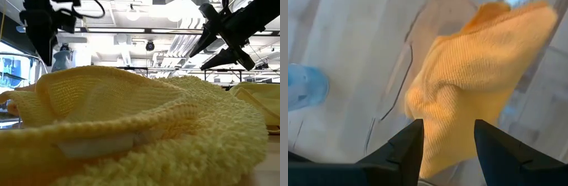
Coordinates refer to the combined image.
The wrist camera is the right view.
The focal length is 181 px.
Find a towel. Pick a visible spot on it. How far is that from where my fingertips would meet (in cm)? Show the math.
Where the fingertips would meet: at (451, 129), depth ≈ 11.0 cm
Towel: at (478, 79), depth ≈ 16.1 cm
Ahead = object depth − fingertip depth = 16.1 − 11.0 = 5.1 cm
Right of the fingertips ≈ 2.9 cm
Down from the fingertips ≈ -3.5 cm
Distance = √(ahead² + right² + down²) = √(5.1² + 2.9² + (-3.5)²) = 6.8 cm
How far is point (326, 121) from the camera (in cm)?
27.4
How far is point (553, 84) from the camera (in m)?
0.246
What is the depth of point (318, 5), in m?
0.252
